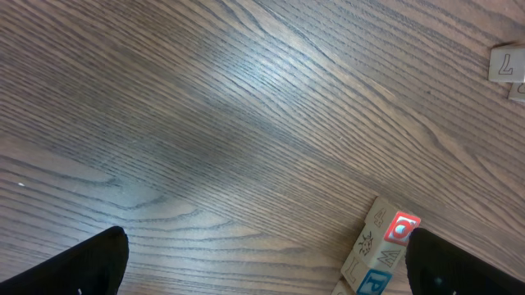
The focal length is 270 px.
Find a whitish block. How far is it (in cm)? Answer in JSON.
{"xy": [507, 56], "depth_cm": 22.9}
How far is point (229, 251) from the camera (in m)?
0.24
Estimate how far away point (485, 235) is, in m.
0.31
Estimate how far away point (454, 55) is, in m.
0.23
